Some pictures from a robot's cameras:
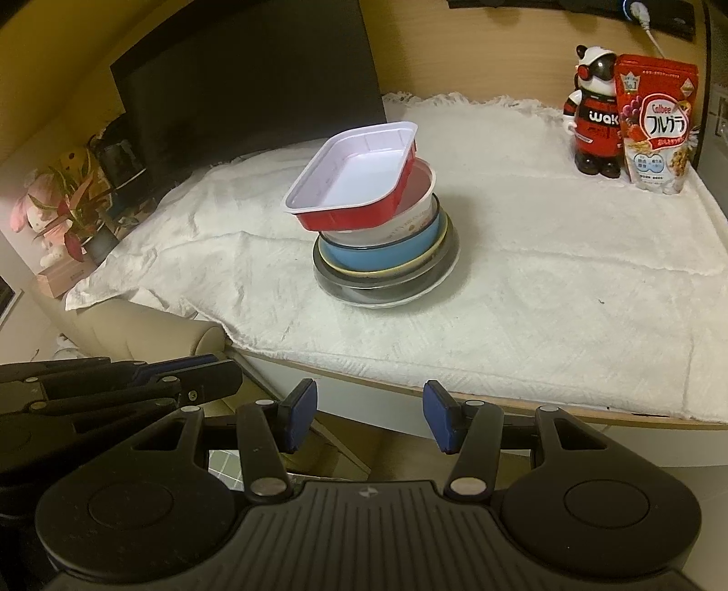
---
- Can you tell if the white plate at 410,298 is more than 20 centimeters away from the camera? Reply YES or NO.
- YES
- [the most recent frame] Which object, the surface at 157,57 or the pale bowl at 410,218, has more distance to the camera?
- the surface at 157,57
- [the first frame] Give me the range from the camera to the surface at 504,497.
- 5.1 centimeters
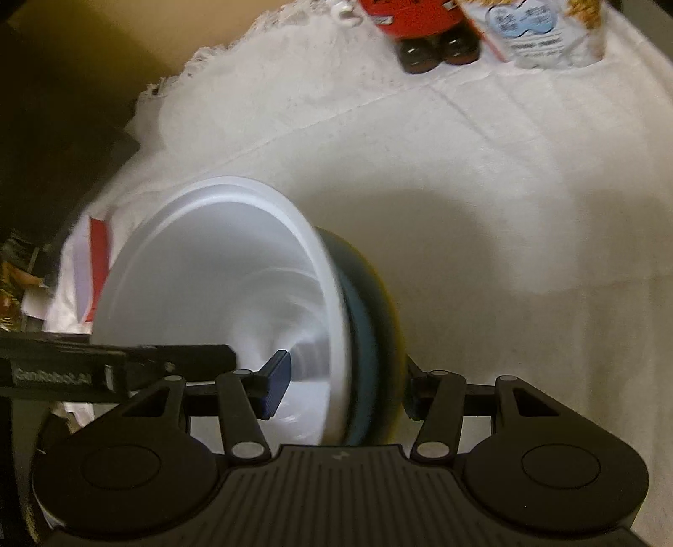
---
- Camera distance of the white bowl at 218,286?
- 15.7 centimeters
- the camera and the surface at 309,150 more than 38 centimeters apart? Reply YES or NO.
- NO
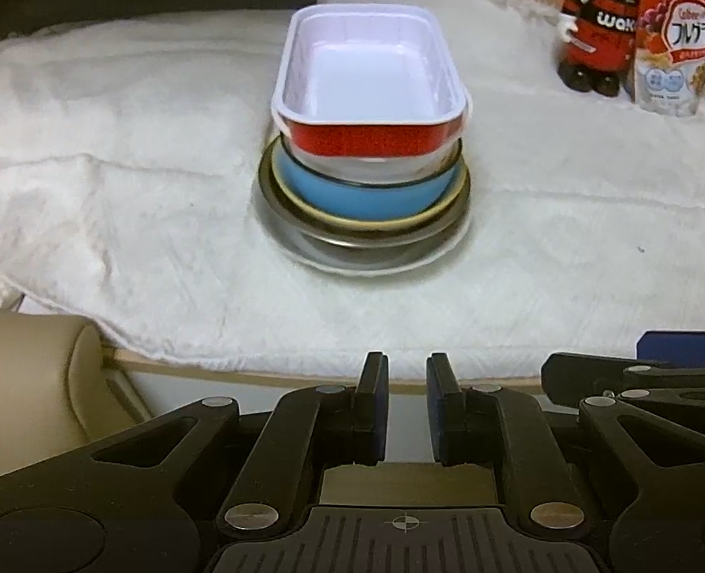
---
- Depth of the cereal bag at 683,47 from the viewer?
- 54.8 centimeters
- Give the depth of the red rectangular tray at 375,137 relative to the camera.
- 31.2 centimeters
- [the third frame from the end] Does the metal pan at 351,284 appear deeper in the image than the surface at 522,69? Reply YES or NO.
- NO
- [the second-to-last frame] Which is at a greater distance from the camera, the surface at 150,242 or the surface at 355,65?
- the surface at 355,65
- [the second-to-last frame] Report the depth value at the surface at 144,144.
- 38.5 centimeters
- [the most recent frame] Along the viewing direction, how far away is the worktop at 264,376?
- 36.4 centimeters
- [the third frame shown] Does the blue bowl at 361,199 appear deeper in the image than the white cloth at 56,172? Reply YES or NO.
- NO
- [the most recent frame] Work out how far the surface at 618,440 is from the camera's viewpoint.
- 7.5 centimeters
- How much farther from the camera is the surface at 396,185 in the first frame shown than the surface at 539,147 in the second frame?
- 12.6 centimeters
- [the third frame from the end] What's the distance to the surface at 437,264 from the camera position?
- 37.2 centimeters
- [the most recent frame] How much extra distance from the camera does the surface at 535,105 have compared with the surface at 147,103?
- 9.9 centimeters
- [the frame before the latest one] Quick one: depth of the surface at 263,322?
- 16.3 centimeters
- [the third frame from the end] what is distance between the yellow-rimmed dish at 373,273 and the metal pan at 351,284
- 3.1 centimeters
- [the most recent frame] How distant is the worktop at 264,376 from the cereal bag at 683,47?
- 66.9 centimeters
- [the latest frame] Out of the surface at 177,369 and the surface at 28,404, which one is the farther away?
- the surface at 177,369
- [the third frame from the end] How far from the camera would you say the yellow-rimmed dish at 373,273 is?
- 36.3 centimeters
